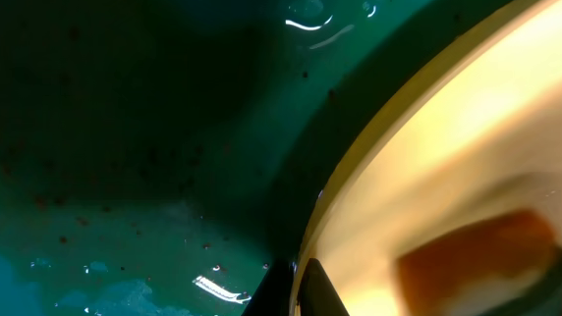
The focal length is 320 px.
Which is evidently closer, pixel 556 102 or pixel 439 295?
pixel 556 102

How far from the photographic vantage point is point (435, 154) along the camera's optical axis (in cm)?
8.7

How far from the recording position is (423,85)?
0.255ft

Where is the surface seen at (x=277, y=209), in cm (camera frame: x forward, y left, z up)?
(9.0, 0.1, -1.4)

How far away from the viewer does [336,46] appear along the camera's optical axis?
70mm

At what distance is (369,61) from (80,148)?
0.223 feet

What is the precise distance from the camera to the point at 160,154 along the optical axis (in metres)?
0.08

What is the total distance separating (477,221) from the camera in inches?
4.08

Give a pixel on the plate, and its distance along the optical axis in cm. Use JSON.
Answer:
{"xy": [490, 112], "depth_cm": 8.3}

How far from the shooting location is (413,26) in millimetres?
70

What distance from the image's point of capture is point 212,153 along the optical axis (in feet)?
0.26

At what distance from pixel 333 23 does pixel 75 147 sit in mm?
63

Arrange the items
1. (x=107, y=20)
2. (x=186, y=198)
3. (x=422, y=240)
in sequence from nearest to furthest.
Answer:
(x=107, y=20) < (x=186, y=198) < (x=422, y=240)

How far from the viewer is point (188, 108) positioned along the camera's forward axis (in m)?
0.07

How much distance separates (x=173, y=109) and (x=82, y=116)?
1.9 centimetres

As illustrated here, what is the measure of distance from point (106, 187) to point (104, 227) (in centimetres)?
1.3

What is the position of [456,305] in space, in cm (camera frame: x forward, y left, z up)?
(12.2, -7.0, -5.9)

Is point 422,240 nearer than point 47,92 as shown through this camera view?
No
